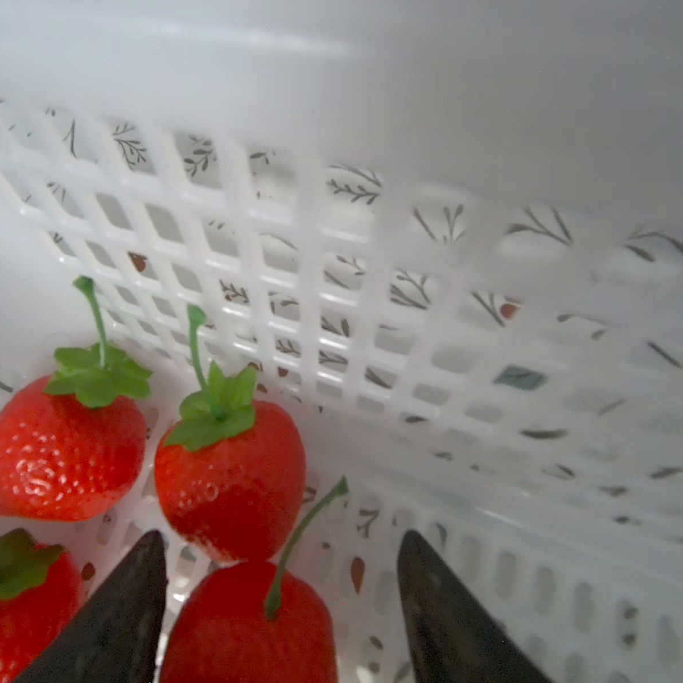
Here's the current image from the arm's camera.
how far left right up down to get on the white basket located at (288, 267)
Reply in plain English.
0.000 m to the left and 0.065 m up should do it.
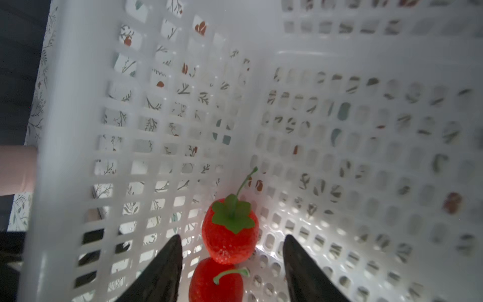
how far left right up down to get on the white basket located at (65, 130)
Reply in plain English.
0.062 m to the left and 0.066 m up should do it.
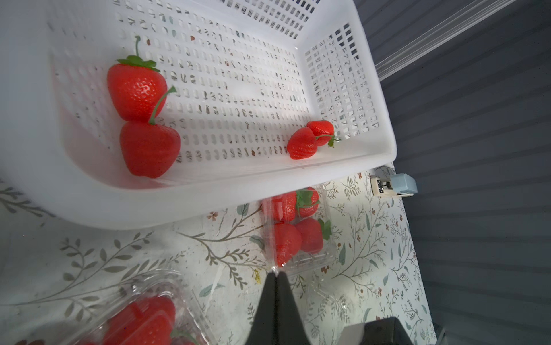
how far left right up down to get on the white perforated basket located at (208, 191)
Reply in plain English.
0.032 m to the left and 0.038 m up should do it.
